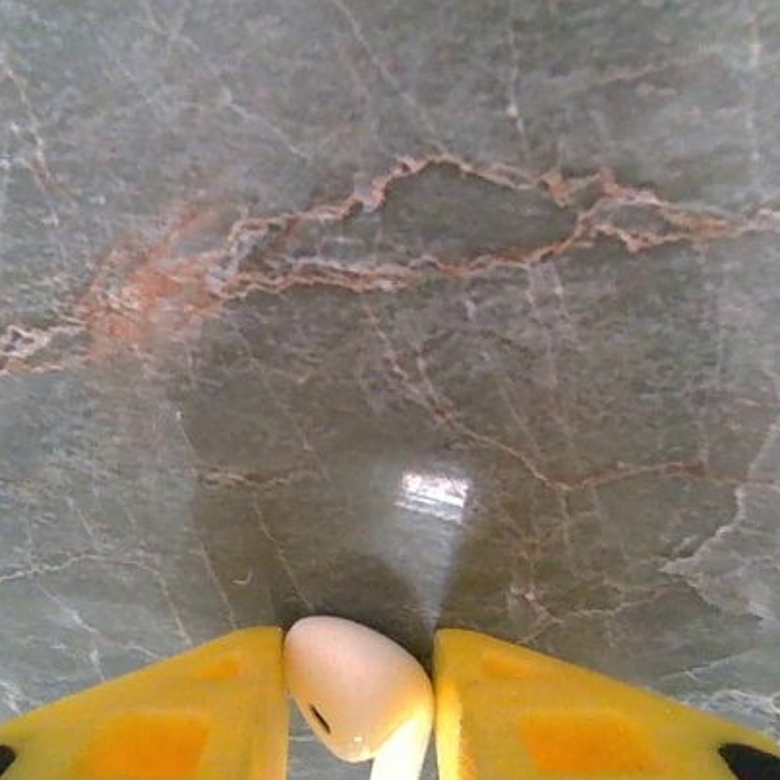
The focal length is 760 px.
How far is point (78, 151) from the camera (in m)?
0.068
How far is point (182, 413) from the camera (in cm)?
8.0
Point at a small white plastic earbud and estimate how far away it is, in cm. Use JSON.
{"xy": [360, 690], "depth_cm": 8.6}
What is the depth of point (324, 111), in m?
0.063
